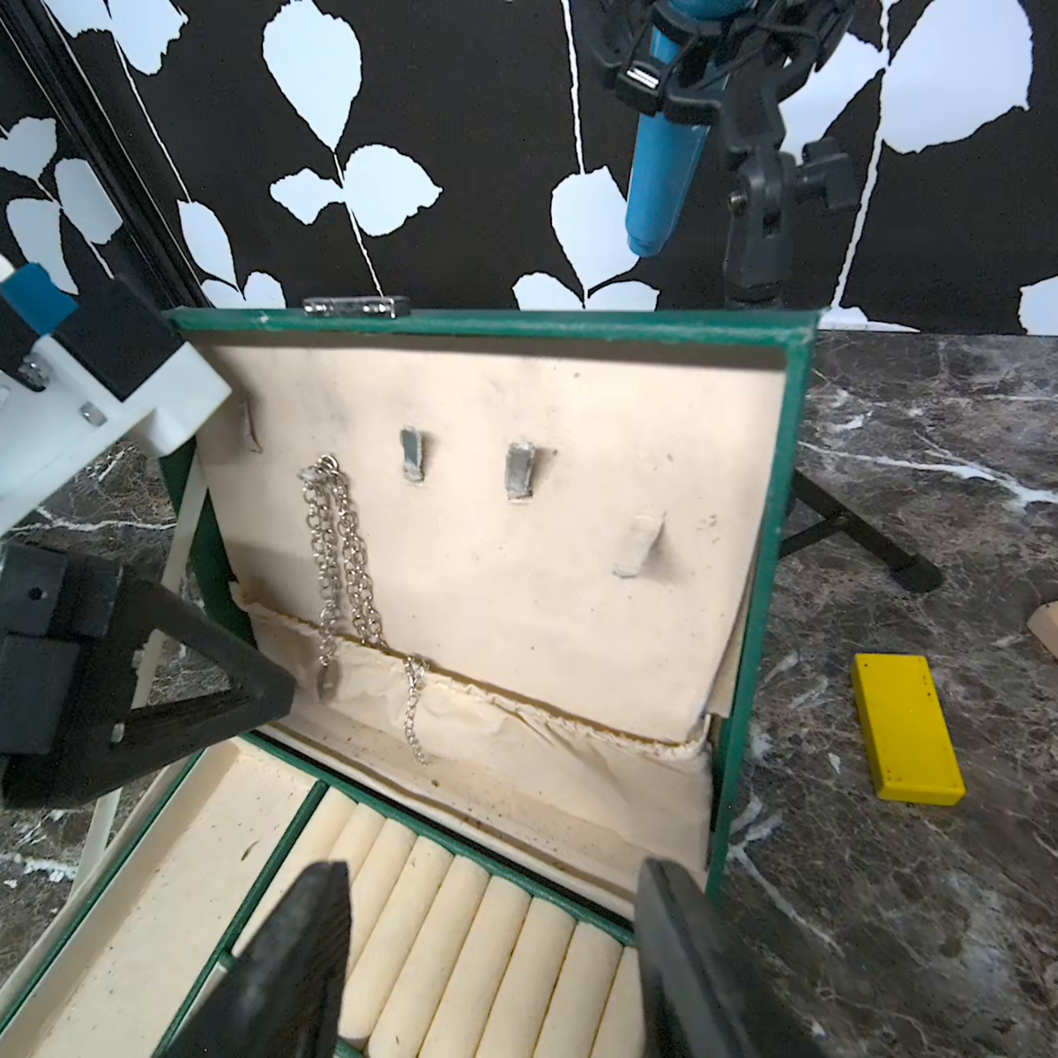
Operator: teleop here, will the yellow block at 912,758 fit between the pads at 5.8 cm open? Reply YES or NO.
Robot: YES.
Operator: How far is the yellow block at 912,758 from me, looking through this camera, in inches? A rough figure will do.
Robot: 10 in.
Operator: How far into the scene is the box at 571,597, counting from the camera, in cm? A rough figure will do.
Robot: 19 cm.
